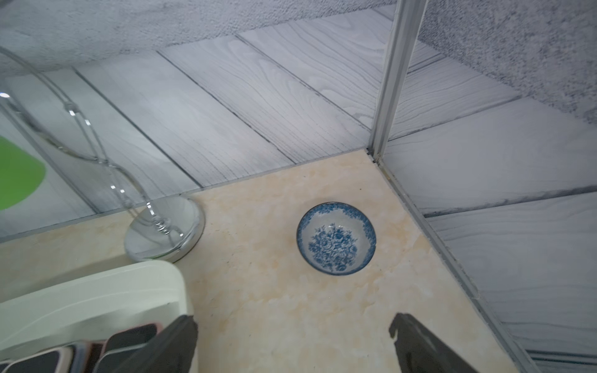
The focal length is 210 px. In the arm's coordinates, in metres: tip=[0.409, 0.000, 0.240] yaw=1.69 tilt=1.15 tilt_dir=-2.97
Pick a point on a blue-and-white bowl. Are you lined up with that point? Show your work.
Blue-and-white bowl: at (335, 237)
Where the gripper would land if lowered straight down: (314, 358)
Offset right in the picture: about 0.043 m
Offset up in the picture: about 0.149 m
Picture right, in the arm's axes = (cos(yaw), sin(yaw)) = (cos(1.69), sin(1.69)) = (-0.119, 0.993)
Picture up, in the arm's axes = (-sin(yaw), cos(yaw)) = (-0.993, -0.119)
Move = offset right * picture right + offset up * picture up = 0.043 * (-0.119, 0.993) + 0.149 * (-0.993, -0.119) = (-0.153, 0.025) m
Goal = tip + move = (0.409, 0.000) + (-0.153, 0.025) = (0.256, 0.025) m
Length of the move = sqrt((-0.153)^2 + 0.025^2) = 0.155 m
Lined up (within 0.02 m)? 0.155 >= 0.02, so no
